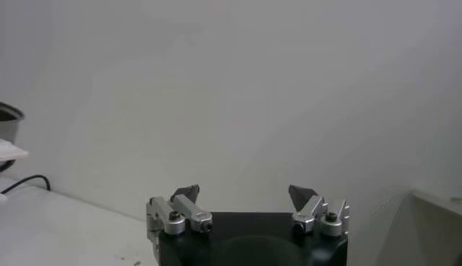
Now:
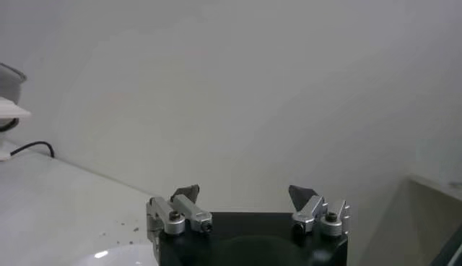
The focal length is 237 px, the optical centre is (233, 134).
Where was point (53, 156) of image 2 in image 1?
[49, 189]
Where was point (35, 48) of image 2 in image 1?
[34, 84]
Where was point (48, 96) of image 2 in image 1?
[46, 129]
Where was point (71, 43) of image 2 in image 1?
[69, 77]
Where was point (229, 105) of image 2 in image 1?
[226, 131]
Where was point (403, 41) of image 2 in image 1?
[391, 61]
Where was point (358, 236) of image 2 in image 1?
[364, 256]
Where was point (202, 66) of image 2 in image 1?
[198, 93]
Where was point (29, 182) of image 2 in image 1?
[26, 220]
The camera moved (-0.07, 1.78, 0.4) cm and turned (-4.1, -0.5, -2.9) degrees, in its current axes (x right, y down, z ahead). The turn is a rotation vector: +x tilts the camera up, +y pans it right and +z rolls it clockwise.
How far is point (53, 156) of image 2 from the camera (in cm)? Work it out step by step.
Match in image 1: (49, 189)
Lens distortion: small
With the camera's turn undone = (49, 189) rotated by (4.1, 0.5, 2.9) degrees = (52, 162)
Parallax in y = 162 - 156 = 6 px, too small to triangulate
Depth by eye ~ 61.3 cm
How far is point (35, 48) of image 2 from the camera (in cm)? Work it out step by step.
Match in image 1: (34, 84)
Lens distortion: small
With the camera's turn undone = (34, 84) rotated by (4.1, 0.5, 2.9) degrees = (37, 56)
Parallax in y = 56 - 48 = 8 px, too small to triangulate
Depth by eye ~ 58.9 cm
